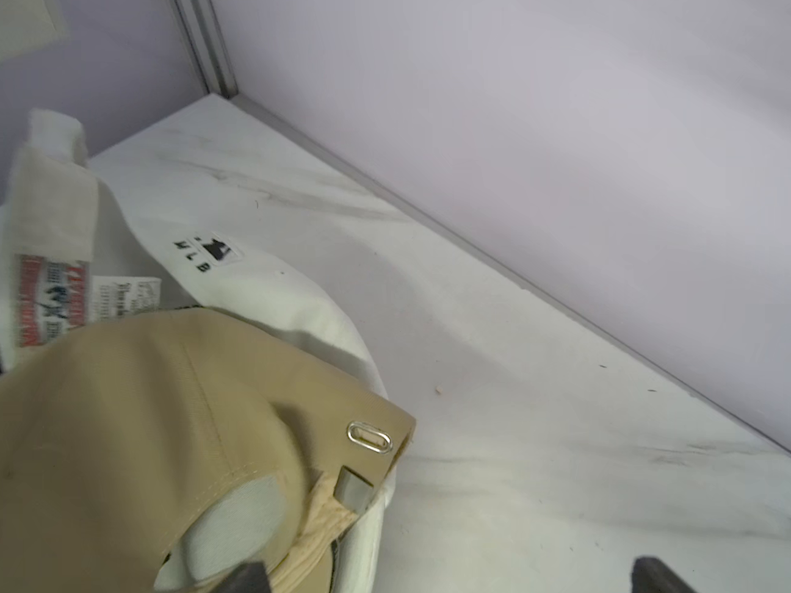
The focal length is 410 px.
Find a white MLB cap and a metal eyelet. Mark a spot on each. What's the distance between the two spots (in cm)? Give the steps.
White MLB cap: pixel (273, 290), depth ~ 23.4 cm
Metal eyelet: pixel (370, 437), depth ~ 20.2 cm
Difference across the image ~ 9.4 cm
Depth difference = 23.4 - 20.2 = 3.2 cm
Total distance = sqrt(difference across the image**2 + depth difference**2) = sqrt(9.4**2 + 3.2**2) = 9.9 cm
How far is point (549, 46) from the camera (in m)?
0.271
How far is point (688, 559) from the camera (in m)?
0.292
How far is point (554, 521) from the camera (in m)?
0.296
